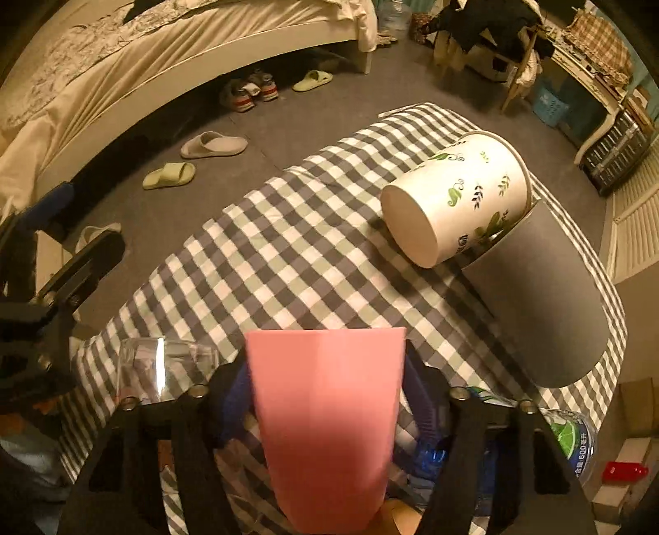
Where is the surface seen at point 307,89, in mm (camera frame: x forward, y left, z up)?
(1008, 107, 926)

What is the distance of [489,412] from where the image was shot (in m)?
0.07

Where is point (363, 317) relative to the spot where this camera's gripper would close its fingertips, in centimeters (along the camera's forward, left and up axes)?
(1.5, -1.9, 1.3)

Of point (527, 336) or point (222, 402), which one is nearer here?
point (222, 402)

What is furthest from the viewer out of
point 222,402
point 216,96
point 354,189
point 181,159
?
point 216,96

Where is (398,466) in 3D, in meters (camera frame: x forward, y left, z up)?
(0.113, -0.040, -0.111)

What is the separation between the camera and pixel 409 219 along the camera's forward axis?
0.13m

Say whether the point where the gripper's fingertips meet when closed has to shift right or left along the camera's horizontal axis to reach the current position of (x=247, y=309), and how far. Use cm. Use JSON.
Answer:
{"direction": "left", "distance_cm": 4.9}

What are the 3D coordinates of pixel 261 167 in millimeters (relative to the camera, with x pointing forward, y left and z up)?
(829, 243, 390)

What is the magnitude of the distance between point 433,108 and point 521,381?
0.27 meters

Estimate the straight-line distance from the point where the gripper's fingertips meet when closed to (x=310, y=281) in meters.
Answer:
0.04

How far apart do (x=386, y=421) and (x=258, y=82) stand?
4.215 ft

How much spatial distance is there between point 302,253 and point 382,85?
55.22 inches

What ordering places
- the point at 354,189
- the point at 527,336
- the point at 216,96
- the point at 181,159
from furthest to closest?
the point at 216,96, the point at 181,159, the point at 354,189, the point at 527,336

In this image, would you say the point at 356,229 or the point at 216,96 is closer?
the point at 356,229

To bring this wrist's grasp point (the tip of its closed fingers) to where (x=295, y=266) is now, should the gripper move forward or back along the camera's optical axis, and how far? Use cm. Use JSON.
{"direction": "forward", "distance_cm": 2.3}

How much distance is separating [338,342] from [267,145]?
0.97 metres

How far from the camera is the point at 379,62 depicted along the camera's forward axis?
1.20 m

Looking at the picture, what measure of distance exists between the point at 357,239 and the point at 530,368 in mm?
138

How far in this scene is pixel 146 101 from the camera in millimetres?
579

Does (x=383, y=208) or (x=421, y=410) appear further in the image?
(x=383, y=208)

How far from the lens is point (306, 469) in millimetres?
84

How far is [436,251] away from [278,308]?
0.09 meters

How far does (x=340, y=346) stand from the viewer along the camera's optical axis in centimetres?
8.6

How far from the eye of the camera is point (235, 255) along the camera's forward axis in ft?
0.51

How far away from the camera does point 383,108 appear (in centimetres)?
98.6

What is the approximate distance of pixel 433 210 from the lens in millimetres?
110
